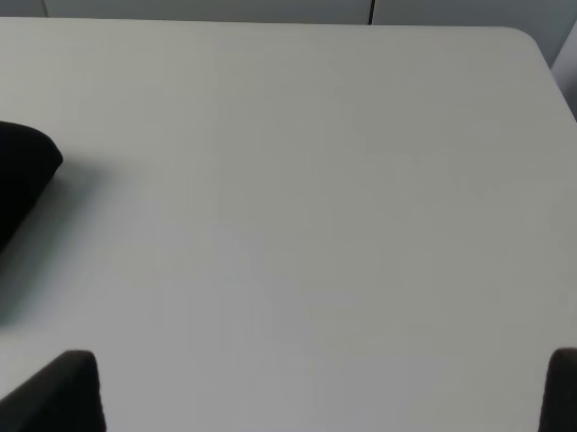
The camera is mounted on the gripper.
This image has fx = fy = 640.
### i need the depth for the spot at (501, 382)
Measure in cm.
approximately 41.3 cm

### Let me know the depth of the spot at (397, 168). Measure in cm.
approximately 53.7 cm

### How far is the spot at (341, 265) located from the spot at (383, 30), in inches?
approximately 12.9 in

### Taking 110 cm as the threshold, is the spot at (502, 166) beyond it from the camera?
no

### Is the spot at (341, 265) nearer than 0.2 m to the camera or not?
no

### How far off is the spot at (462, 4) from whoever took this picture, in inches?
approximately 29.8 in

